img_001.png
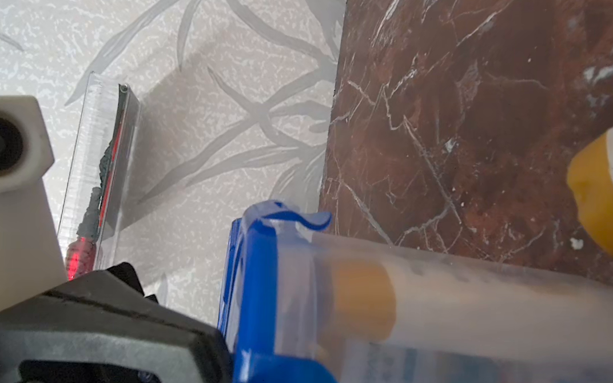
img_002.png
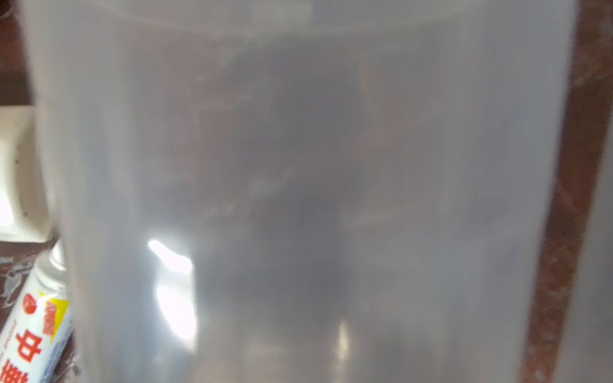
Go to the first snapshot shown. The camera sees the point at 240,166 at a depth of 694 millimetres.
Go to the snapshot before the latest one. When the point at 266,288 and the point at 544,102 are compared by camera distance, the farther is the point at 544,102.
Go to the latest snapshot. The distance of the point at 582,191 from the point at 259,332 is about 108 millimetres.
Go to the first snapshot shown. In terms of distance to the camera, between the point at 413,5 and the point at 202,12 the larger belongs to the point at 202,12.
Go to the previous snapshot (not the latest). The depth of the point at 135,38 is 655 millimetres.
